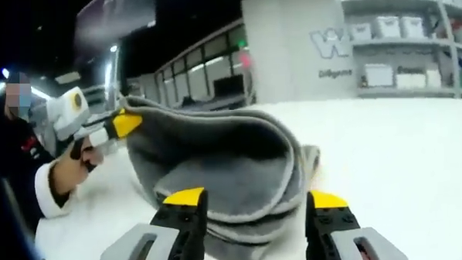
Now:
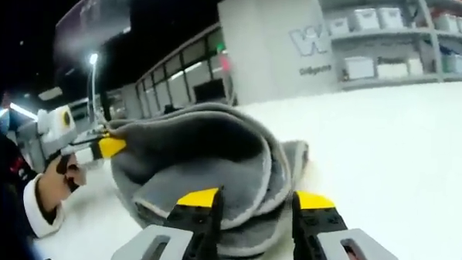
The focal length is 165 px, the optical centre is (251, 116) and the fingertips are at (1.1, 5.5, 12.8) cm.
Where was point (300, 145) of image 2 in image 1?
[312, 150]
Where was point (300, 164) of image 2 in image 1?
[311, 167]
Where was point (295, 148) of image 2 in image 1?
[309, 152]
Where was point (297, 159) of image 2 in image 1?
[309, 162]
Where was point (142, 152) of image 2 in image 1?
[159, 140]
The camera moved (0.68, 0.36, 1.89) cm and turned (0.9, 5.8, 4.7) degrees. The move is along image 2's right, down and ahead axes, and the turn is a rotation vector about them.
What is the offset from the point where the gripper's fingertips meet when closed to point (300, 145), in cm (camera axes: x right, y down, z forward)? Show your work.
Same point in image 1: (312, 150)
Lens distortion: small
Corrected for the turn = (312, 150) rotated by (-0.9, -5.8, -4.7) degrees = (296, 147)
Disparity in x = 296 − 300 = -4 px, too small to triangulate
Depth by eye ≈ 17.2 cm
Right of the camera ≈ 5.3 cm
Down from the camera ≈ 3.2 cm
Offset = (right, down, depth) − fingertips = (5.3, 3.2, 17.2) − (1.1, 5.5, 12.8) = (4.2, -2.3, 4.4) cm
Between the fingers? no
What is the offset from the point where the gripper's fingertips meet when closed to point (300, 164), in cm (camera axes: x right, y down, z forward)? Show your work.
Same point in image 1: (311, 167)
Lens distortion: small
Corrected for the turn = (311, 167) rotated by (-0.9, -5.8, -4.7) degrees = (297, 164)
Disparity in x = 297 − 300 = -3 px, too small to triangulate
Depth by eye ≈ 15.4 cm
Right of the camera ≈ 4.8 cm
Down from the camera ≈ 4.7 cm
Offset = (right, down, depth) − fingertips = (4.8, 4.7, 15.4) − (1.1, 5.5, 12.8) = (3.7, -0.8, 2.6) cm
Between the fingers? no
